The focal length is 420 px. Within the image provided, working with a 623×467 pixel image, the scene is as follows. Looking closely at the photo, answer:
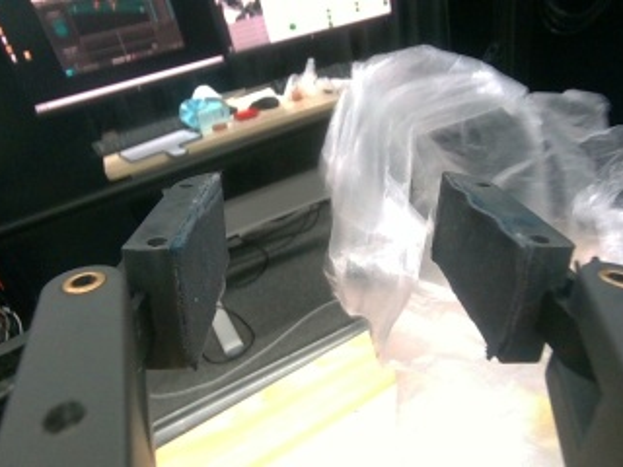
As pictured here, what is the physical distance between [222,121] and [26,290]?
1.118m

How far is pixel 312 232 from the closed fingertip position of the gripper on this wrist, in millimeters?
1963

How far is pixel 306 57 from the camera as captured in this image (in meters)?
1.577

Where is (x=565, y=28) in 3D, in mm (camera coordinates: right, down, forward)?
(716, -580, 1186)

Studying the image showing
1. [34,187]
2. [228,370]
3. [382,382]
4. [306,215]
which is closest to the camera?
[382,382]

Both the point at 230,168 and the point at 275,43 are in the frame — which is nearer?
the point at 275,43

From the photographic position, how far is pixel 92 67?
4.118 feet

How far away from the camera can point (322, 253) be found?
1905mm

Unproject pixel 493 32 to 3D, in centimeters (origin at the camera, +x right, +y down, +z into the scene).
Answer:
(53.0, -58.7, 122.6)

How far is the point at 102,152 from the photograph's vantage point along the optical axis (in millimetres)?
1174

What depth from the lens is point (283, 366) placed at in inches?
20.11

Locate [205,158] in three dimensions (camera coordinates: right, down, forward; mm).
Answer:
(-248, -175, 987)

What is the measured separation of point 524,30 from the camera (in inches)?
46.78

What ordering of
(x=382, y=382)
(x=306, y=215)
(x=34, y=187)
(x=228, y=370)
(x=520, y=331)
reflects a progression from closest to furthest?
(x=520, y=331) < (x=382, y=382) < (x=228, y=370) < (x=34, y=187) < (x=306, y=215)

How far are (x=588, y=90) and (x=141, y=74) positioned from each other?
4.403 ft

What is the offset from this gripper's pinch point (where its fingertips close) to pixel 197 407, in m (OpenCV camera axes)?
(-0.133, 0.201, 0.367)

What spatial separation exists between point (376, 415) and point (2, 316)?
1633mm

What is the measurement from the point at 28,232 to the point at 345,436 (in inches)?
31.39

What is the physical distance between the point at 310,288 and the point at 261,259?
1.141ft

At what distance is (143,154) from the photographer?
3.605 feet

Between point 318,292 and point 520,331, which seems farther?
point 318,292

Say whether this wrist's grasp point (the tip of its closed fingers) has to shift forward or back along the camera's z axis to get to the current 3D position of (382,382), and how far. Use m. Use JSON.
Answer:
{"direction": "forward", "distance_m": 0.329}

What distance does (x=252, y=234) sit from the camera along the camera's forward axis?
215.0cm

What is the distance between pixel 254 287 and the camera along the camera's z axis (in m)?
1.772

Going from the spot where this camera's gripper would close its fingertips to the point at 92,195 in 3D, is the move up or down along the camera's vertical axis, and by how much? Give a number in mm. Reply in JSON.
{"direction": "up", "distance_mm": 77}

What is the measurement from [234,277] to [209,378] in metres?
0.552

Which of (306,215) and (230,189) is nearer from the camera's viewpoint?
(230,189)
